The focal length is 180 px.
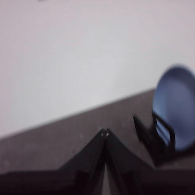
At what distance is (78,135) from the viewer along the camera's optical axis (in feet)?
2.046

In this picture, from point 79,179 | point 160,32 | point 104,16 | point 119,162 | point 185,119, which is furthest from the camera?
point 160,32

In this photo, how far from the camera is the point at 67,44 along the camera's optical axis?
0.723 m

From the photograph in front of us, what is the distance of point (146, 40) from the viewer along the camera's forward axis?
767mm

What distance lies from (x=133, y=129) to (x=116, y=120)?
97mm

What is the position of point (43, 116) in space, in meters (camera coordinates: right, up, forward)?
(-0.224, -0.077, 0.774)

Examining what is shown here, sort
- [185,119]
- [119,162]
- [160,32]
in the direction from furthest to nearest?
1. [160,32]
2. [185,119]
3. [119,162]

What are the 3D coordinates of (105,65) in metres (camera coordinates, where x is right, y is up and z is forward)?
(0.035, 0.133, 0.767)

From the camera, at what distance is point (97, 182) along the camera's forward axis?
0.099m

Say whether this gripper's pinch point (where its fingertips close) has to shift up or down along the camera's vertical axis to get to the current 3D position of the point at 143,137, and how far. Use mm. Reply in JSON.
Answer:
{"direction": "down", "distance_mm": 71}

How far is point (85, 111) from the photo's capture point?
78.8cm

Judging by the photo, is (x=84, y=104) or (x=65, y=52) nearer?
(x=65, y=52)

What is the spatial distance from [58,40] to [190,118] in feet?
1.783

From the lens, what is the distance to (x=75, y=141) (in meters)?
0.595

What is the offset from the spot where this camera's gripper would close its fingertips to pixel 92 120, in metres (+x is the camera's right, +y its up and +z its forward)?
(-0.023, -0.059, 0.558)

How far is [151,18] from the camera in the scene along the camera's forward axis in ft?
2.451

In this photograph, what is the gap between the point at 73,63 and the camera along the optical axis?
2.439ft

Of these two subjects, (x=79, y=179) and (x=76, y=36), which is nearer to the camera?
(x=79, y=179)

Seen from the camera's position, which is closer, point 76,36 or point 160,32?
point 76,36

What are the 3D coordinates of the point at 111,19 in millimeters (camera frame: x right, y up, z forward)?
(55, 306, 725)

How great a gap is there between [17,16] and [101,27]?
30.5 centimetres

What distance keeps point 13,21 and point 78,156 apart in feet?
2.368

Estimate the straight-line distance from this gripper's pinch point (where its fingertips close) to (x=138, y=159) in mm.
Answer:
47

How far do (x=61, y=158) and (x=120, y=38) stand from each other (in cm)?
50.5

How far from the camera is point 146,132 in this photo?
40.7 cm

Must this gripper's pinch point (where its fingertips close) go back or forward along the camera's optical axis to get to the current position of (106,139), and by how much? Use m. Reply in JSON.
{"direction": "back", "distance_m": 0.021}

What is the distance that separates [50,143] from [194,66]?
71.0 cm
